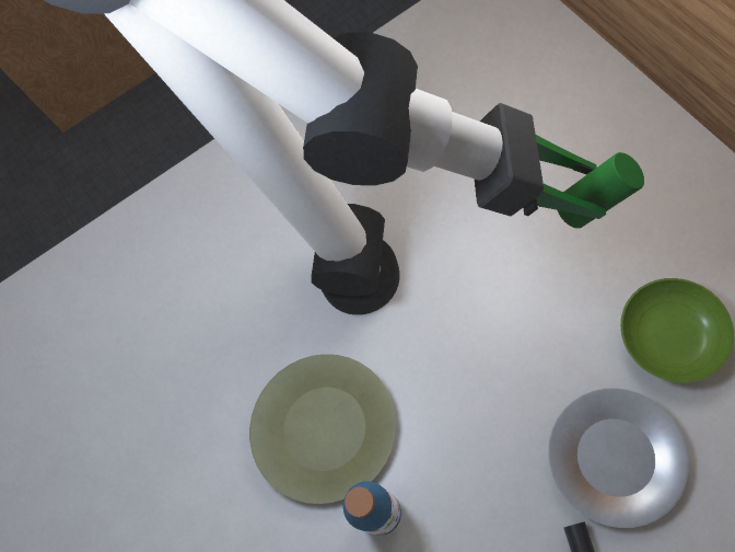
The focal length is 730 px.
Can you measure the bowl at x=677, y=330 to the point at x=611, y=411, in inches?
5.7 in

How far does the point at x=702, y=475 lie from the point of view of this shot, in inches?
34.5 in

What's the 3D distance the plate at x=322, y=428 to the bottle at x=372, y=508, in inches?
8.4 in

